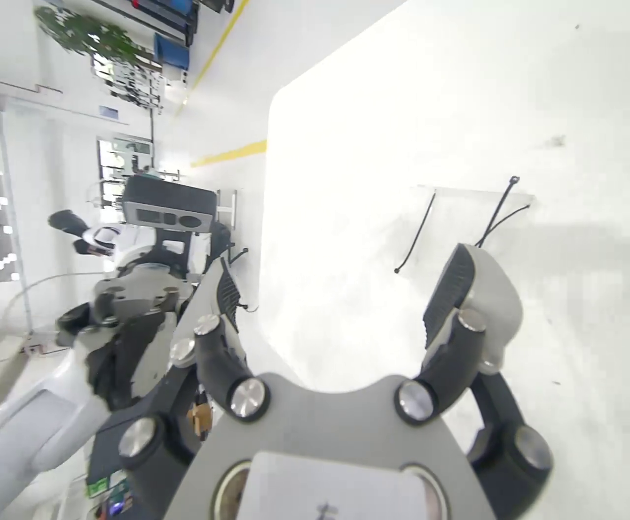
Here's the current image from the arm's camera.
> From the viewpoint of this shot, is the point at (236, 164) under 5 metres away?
Yes
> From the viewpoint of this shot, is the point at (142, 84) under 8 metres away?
Yes
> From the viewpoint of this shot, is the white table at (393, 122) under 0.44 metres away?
Yes
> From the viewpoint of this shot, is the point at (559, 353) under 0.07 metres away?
No
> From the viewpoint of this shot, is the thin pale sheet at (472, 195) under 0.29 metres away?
Yes
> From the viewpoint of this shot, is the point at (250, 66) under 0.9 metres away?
No
